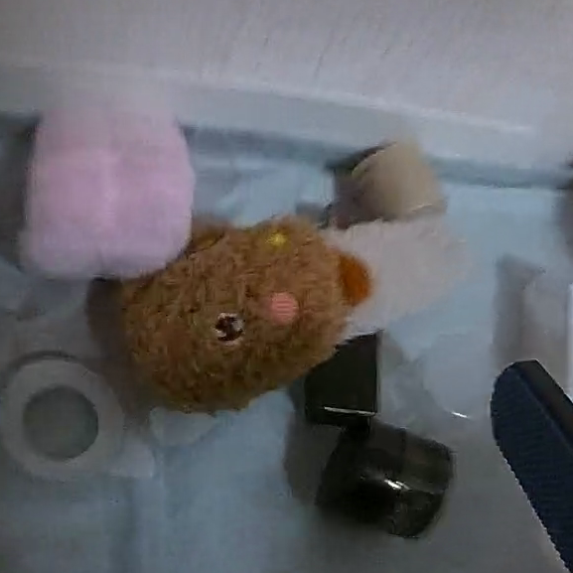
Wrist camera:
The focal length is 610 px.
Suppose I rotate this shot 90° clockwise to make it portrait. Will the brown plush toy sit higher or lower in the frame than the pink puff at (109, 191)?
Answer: Lower.
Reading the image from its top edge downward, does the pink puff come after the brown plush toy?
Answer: No.
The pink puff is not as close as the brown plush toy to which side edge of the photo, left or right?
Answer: Right.
